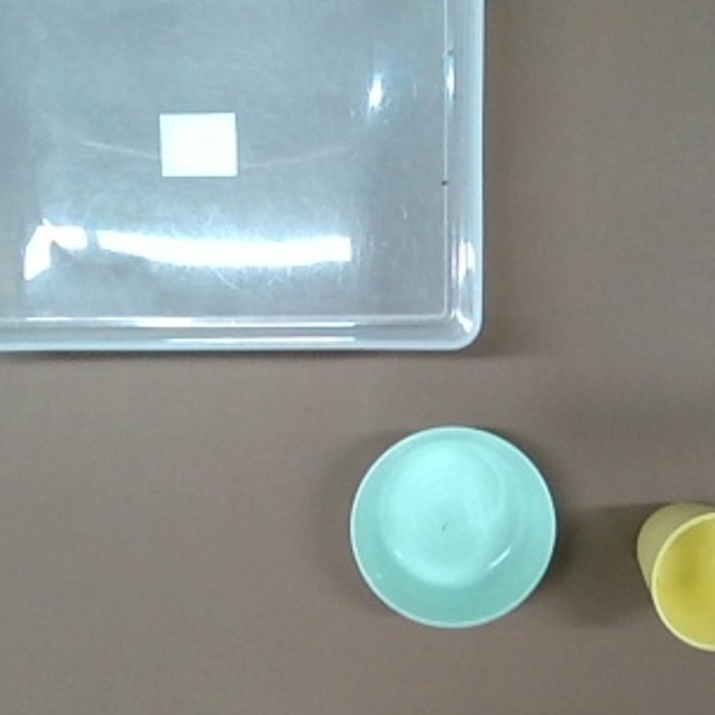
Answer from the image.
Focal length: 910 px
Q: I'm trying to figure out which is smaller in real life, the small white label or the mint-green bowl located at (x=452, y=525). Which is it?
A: the small white label
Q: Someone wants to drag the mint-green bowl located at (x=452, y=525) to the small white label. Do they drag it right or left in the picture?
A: left
